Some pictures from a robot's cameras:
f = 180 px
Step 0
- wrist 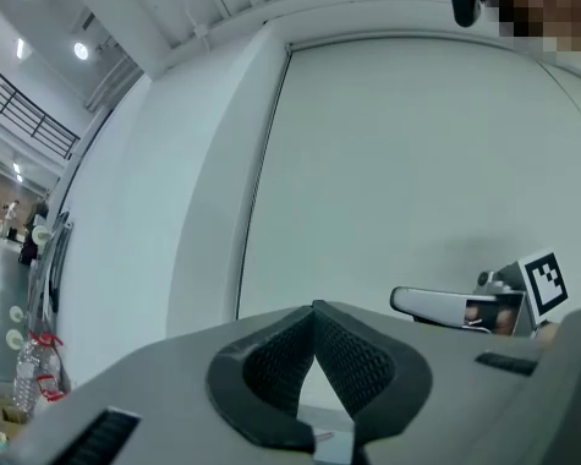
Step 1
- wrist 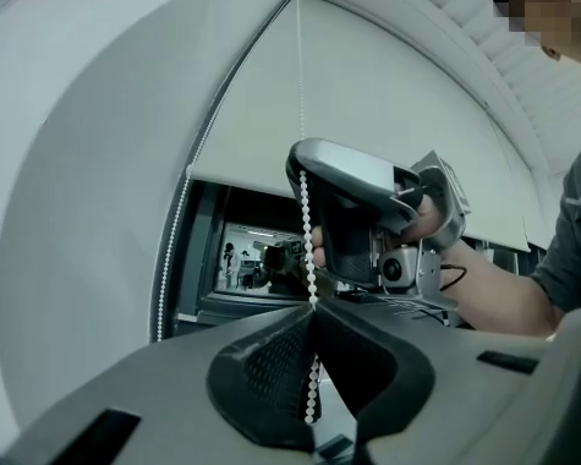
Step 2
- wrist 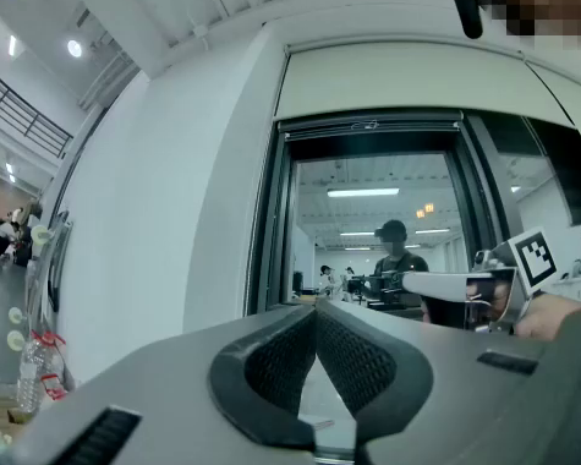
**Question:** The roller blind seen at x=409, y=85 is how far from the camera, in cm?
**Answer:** 56.0 cm

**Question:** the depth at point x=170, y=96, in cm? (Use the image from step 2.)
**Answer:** 75.6 cm

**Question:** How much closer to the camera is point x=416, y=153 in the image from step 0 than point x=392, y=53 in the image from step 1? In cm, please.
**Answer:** 10.9 cm

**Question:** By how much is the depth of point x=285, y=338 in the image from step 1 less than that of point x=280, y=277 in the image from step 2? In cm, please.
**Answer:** 63.7 cm

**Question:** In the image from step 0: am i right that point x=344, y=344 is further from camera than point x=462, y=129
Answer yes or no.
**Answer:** No

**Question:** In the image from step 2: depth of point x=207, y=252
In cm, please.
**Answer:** 44.3 cm

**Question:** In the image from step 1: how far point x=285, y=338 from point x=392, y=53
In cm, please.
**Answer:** 109.0 cm

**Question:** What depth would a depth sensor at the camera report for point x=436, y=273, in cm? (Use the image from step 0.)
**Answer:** 34.6 cm

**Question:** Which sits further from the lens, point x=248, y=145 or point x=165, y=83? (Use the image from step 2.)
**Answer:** Point x=165, y=83

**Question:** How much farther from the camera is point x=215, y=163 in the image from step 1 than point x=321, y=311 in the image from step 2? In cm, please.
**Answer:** 17.1 cm

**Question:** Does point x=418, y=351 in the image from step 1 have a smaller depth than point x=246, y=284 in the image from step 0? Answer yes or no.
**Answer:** Yes

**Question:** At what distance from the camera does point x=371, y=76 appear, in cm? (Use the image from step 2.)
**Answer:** 63.1 cm

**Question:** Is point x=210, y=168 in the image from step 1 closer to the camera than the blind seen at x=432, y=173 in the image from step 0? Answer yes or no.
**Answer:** Yes

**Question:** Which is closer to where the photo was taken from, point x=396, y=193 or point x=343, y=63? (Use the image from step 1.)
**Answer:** Point x=396, y=193

